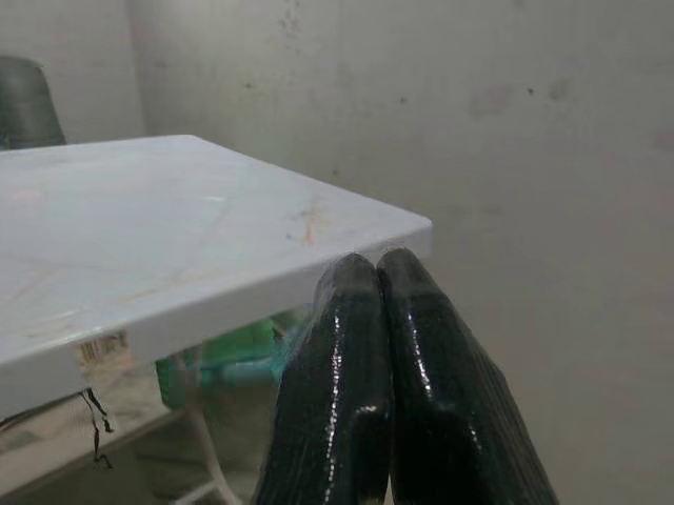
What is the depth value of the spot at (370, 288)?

It's about 7.7cm away.

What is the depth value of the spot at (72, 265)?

It's about 37.5cm away.

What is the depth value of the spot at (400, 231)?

It's about 47.5cm away.

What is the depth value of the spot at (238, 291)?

It's about 34.0cm away.

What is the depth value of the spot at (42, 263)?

It's about 37.6cm away.

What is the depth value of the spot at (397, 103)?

It's about 80.6cm away.

